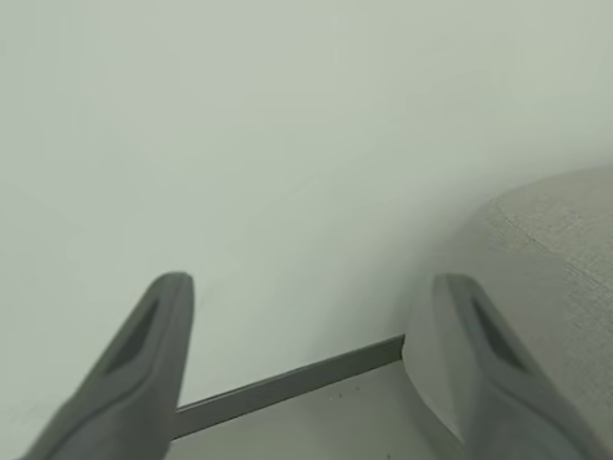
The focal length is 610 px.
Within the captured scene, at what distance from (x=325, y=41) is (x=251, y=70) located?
0.070 meters

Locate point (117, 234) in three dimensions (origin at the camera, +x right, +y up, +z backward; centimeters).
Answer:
(-16.0, -0.4, -52.5)

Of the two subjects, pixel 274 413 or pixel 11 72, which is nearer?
pixel 11 72

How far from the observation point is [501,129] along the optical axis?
2.317ft

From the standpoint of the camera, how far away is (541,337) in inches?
20.15

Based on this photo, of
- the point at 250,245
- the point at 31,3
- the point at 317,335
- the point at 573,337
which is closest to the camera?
the point at 31,3

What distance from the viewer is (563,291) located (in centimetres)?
50.4

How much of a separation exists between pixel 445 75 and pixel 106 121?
1.100 ft

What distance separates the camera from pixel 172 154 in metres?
0.508

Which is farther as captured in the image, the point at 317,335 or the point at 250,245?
the point at 317,335

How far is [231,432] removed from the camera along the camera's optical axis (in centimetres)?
74.1

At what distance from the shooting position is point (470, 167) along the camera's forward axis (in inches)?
28.32

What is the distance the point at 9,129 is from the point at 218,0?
0.175 m

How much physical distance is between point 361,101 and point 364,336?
0.352 m

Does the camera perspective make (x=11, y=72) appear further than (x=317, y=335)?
No

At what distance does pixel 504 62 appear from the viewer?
0.645 m

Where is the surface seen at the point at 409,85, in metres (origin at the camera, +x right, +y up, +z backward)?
(0.101, 0.142, -0.598)

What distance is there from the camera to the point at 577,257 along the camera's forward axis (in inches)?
20.08

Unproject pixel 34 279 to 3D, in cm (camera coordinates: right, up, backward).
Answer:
(-22.4, -4.1, -50.7)

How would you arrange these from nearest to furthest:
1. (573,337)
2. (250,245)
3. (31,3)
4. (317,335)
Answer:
(31,3) < (573,337) < (250,245) < (317,335)

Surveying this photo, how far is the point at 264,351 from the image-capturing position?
0.723 meters

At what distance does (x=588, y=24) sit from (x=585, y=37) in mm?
16

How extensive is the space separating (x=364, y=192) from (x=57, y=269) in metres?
0.313
